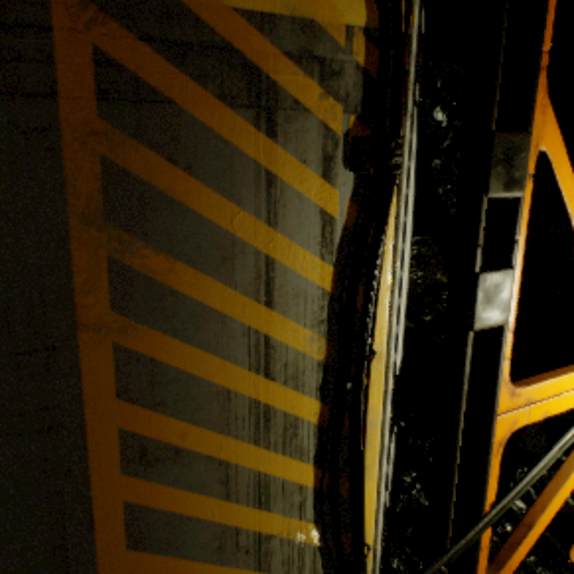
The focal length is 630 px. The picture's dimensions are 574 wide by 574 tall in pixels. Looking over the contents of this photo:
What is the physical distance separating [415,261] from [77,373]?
4.47 m

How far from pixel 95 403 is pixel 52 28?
1826 mm

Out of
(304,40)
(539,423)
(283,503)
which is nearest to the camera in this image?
(304,40)

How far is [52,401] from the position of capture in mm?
3275

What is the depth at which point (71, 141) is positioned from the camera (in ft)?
10.1

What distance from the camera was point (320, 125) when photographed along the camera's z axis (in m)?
3.77

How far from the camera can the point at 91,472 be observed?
3471 mm

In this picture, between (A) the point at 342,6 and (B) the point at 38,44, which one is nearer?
(B) the point at 38,44

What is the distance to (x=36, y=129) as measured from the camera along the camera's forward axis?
2982 mm

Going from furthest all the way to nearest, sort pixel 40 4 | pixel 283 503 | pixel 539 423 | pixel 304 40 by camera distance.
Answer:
pixel 539 423 → pixel 283 503 → pixel 304 40 → pixel 40 4

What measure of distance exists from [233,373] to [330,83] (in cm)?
181

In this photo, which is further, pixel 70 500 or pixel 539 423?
pixel 539 423

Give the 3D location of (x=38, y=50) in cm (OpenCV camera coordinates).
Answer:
(-109, -104, 292)

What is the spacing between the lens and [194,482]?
3.84 meters

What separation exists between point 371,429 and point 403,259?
1.51m

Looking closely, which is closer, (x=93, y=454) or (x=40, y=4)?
(x=40, y=4)

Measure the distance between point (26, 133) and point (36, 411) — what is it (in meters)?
1.36

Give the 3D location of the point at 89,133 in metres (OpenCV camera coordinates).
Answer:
(-0.93, -0.72, 3.11)

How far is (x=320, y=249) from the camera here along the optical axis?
396 cm

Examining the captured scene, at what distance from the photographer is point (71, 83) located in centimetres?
302

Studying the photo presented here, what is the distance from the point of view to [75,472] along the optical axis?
3.42 m

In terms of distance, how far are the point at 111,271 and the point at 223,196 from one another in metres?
0.73

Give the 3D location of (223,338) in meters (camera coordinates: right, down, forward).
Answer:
(-0.36, 0.31, 3.73)
